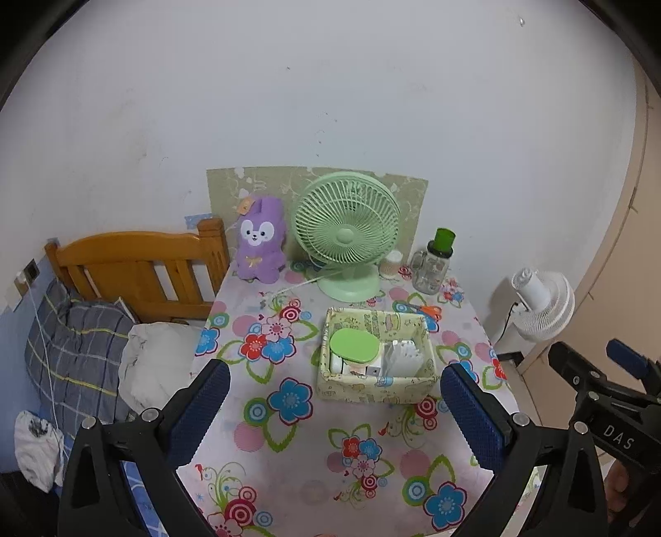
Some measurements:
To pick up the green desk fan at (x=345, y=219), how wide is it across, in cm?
approx. 21 cm

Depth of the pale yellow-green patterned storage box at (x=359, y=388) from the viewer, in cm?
approx. 39 cm

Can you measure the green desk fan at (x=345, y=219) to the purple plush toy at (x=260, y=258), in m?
approx. 0.28 m

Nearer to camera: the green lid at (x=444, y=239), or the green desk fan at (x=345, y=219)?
the green desk fan

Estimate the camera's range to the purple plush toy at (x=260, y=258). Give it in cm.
approx. 63 cm

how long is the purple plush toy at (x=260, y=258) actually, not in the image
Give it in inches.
approx. 9 in

